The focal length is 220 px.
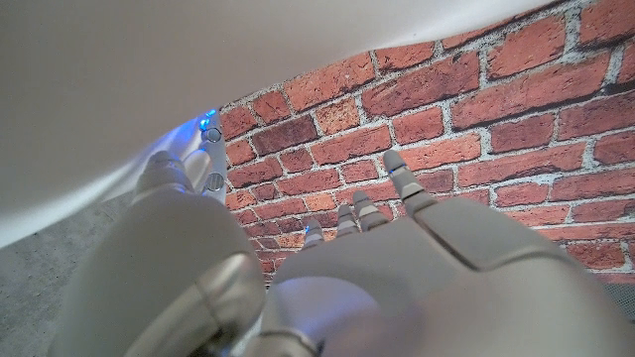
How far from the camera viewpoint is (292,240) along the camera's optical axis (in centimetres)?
78.3

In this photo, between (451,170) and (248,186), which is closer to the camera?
(451,170)

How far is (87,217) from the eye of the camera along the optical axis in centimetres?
60.8

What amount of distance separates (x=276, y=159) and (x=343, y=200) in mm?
207

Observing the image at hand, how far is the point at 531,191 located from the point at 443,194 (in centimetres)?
15.6

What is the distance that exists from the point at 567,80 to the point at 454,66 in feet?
0.514

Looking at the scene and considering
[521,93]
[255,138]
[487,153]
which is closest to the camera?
[521,93]

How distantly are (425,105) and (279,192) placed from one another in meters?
0.422

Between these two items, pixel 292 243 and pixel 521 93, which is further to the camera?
pixel 292 243

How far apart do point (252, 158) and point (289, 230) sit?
272 millimetres

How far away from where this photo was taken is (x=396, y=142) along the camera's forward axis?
461 millimetres

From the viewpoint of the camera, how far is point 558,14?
294 mm

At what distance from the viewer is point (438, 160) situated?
45.8cm

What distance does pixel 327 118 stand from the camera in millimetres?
468

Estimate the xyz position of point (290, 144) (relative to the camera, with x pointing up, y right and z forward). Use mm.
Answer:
(89, -54, 537)

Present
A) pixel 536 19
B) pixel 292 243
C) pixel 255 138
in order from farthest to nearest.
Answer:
1. pixel 292 243
2. pixel 255 138
3. pixel 536 19

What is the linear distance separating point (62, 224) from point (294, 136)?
628 millimetres

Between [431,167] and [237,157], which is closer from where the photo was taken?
[431,167]

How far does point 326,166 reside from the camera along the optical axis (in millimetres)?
545

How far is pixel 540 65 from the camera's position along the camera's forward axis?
329 millimetres

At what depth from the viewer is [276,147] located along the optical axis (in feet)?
1.819

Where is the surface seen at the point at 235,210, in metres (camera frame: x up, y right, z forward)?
(-0.085, -0.267, 0.767)

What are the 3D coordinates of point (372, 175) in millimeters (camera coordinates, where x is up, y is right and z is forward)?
(20, 142, 524)
